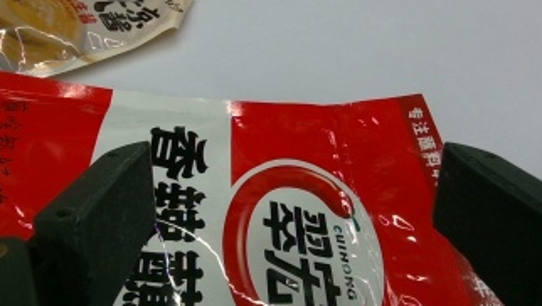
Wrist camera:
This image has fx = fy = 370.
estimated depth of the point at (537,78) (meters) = 0.241
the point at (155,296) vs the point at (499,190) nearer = point at (499,190)
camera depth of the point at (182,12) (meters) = 0.214
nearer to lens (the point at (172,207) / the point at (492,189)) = point at (492,189)
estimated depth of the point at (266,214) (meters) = 0.153
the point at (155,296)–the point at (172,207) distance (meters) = 0.034
